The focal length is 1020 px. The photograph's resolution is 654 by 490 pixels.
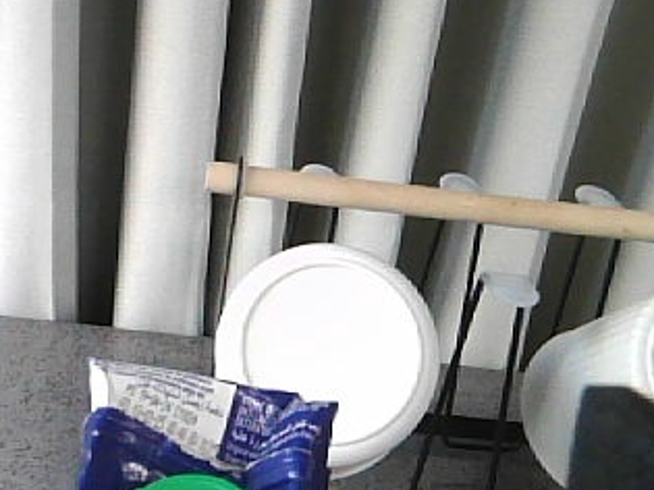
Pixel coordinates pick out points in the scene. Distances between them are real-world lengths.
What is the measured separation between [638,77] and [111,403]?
0.45 m

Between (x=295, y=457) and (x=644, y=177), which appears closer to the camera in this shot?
(x=295, y=457)

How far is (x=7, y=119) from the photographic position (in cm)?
57.2

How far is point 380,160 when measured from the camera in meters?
0.58

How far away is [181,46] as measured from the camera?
0.55m

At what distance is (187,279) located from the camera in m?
0.63

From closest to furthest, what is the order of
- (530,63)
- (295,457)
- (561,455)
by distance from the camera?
(295,457), (561,455), (530,63)

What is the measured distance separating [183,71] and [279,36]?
0.193 feet

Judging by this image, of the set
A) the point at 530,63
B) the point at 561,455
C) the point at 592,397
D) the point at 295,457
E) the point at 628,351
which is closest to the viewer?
the point at 592,397

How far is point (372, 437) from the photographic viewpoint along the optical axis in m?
0.39

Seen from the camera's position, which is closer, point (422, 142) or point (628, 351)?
point (628, 351)

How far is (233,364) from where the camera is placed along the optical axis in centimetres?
39.5

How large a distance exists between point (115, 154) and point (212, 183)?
18.8 centimetres

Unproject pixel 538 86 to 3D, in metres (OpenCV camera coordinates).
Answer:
(0.115, -0.087, 0.563)

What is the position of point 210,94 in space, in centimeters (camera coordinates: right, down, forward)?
(-6.6, -8.5, 57.0)

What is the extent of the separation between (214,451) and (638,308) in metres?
0.22

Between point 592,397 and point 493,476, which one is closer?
point 592,397

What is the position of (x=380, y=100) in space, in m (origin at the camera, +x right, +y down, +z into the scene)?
(0.030, -0.080, 0.566)

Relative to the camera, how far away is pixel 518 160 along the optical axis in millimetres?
583

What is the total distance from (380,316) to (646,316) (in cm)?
10.2

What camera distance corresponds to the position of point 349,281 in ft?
1.33

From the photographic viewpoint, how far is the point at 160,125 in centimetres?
57.8

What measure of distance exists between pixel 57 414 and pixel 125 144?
170 mm
